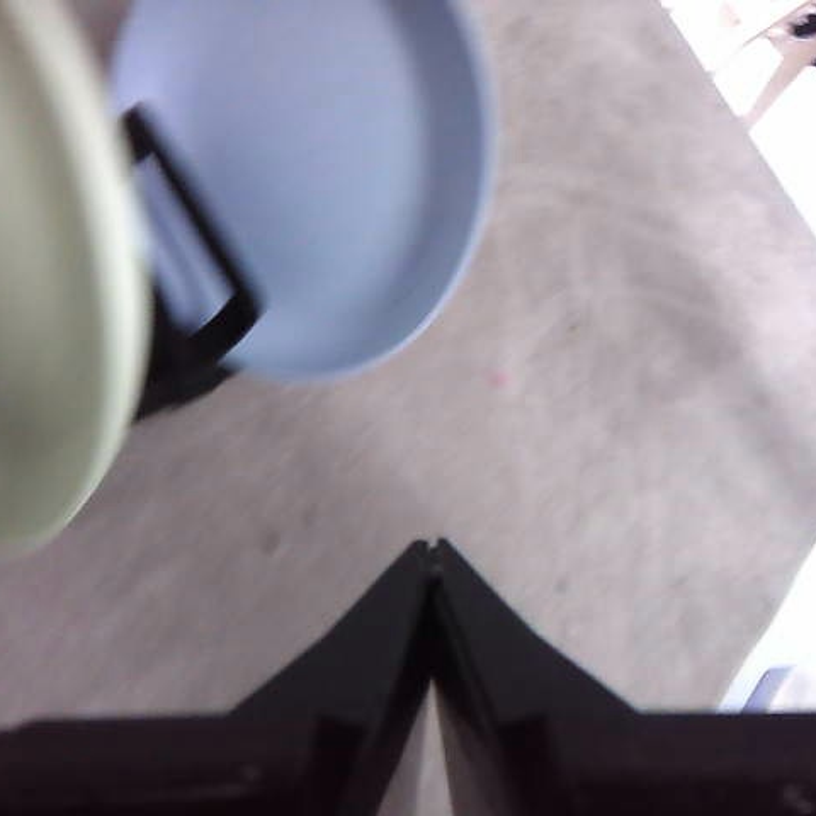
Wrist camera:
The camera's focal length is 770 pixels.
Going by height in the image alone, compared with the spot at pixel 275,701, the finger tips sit higher.
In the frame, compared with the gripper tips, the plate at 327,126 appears higher.
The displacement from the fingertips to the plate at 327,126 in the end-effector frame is 4.8 cm to the left, 6.8 cm up and 27.0 cm forward.
